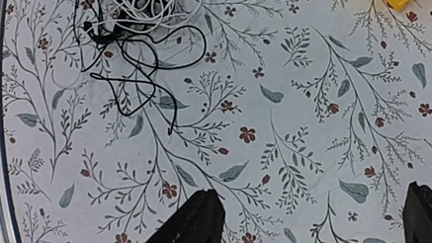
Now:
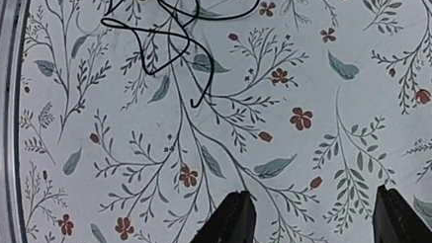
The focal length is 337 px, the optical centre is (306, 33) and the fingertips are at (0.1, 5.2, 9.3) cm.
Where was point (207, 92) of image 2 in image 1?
[174, 124]
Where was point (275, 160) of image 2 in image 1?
[233, 167]
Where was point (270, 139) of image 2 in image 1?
[227, 153]
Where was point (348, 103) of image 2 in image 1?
[279, 119]
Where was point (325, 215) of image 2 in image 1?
[277, 202]
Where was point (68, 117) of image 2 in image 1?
[58, 158]
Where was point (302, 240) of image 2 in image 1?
[264, 223]
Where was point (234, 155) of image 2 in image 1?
[202, 168]
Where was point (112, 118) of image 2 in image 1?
[98, 154]
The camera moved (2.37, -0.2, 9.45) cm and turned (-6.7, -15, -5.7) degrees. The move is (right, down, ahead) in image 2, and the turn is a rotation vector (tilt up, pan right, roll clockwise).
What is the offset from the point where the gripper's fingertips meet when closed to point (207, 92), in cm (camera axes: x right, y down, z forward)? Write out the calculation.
Same point in image 1: (174, 124)
Lens distortion: too large to triangulate
Estimated depth ≈ 24.9 cm
Right of the camera ≈ -7.6 cm
Down from the camera ≈ 4.5 cm
From the fingertips = (right, down, depth) - fingertips = (-7.6, 4.5, 24.9) - (0.1, 5.2, 9.3) = (-7.7, -0.7, 15.6) cm
Between the fingers? no
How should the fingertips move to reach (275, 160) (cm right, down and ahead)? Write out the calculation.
Same point in image 1: (233, 167)
Lens distortion: too large to triangulate
Estimated depth ≈ 22.9 cm
Right of the camera ≈ -2.3 cm
Down from the camera ≈ 9.1 cm
From the fingertips = (right, down, depth) - fingertips = (-2.3, 9.1, 22.9) - (0.1, 5.2, 9.3) = (-2.4, 3.9, 13.6) cm
Between the fingers? no
